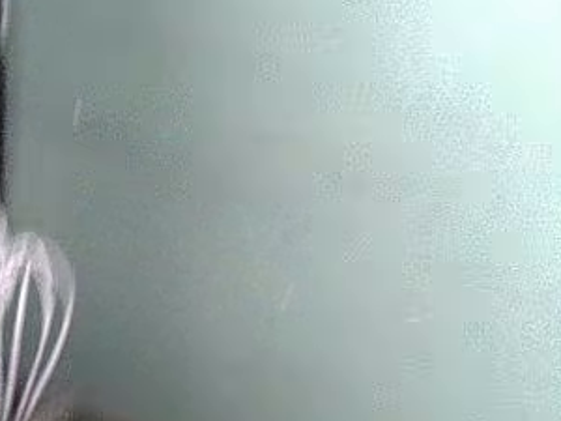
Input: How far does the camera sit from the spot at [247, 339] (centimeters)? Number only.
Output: 89.8
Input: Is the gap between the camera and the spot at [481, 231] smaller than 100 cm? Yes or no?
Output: yes
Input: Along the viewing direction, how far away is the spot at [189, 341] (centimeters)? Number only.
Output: 92.5
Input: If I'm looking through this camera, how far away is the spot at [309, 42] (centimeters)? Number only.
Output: 80.4
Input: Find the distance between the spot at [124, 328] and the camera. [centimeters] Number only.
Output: 95.7
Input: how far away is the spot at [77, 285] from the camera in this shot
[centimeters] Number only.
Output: 97.0
